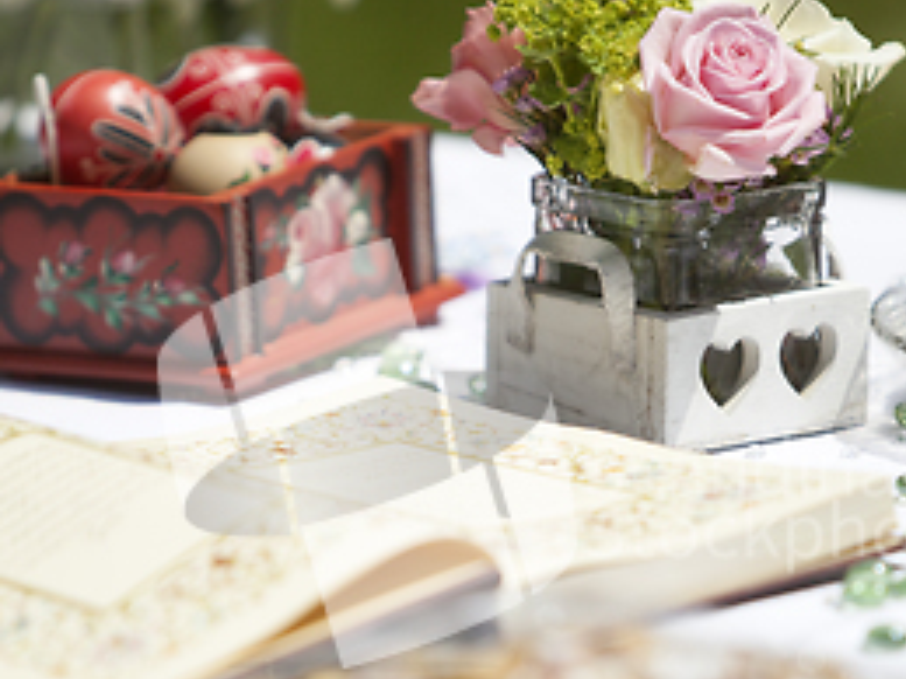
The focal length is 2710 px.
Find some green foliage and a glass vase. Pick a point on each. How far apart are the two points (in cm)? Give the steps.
Green foliage: at (582, 47), depth ≈ 85.2 cm
Glass vase: at (690, 239), depth ≈ 87.7 cm
Offset across the image ≈ 6.8 cm
Depth offset = 87.7 − 85.2 = 2.5 cm
Total distance = √(offset across the image² + depth offset²) = √(6.8² + 2.5²) = 7.2 cm
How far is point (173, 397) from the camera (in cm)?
96.3
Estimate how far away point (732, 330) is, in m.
0.88
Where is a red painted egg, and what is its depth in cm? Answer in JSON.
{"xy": [236, 92], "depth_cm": 98.8}
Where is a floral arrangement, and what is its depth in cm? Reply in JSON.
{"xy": [659, 78], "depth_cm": 83.6}
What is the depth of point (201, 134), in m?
0.98
